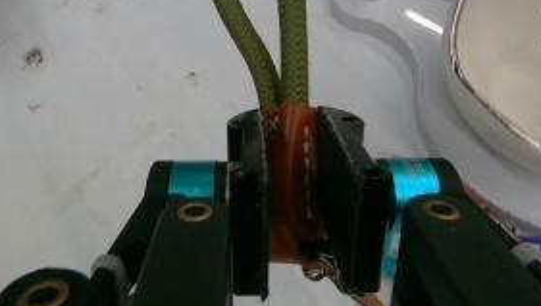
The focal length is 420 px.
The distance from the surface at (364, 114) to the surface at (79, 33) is 25.8 cm.
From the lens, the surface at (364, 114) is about 28.3 cm away.
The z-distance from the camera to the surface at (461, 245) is 6.3 cm.
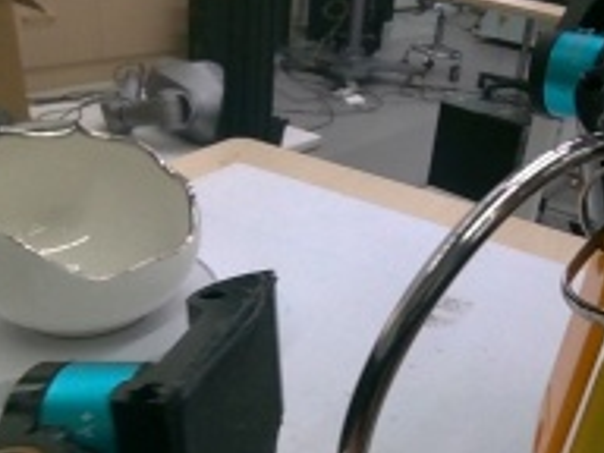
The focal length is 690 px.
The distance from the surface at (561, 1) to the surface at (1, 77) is 171.5 cm.
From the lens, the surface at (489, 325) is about 48.4 cm away.
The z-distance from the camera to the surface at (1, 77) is 228.6 cm.
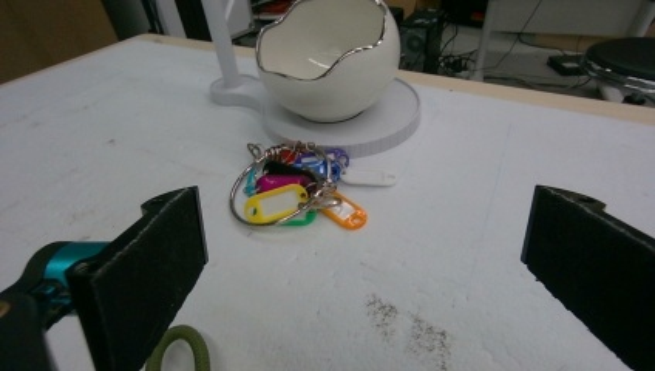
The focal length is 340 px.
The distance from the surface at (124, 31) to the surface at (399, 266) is 196.9 cm.
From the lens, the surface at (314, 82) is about 27.1 cm away.
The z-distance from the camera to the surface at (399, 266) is 21.4 cm.
